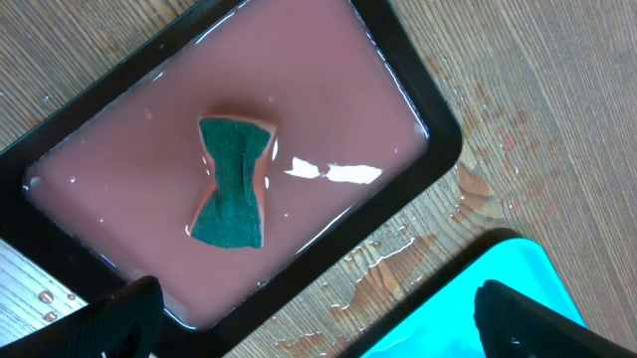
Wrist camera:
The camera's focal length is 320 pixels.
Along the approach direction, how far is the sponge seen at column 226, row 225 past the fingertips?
About 116 millimetres along the axis.
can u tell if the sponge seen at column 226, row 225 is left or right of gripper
Left, no doubt.
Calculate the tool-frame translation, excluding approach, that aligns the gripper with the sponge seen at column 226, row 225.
You'd move 64 millimetres left and 54 millimetres down.
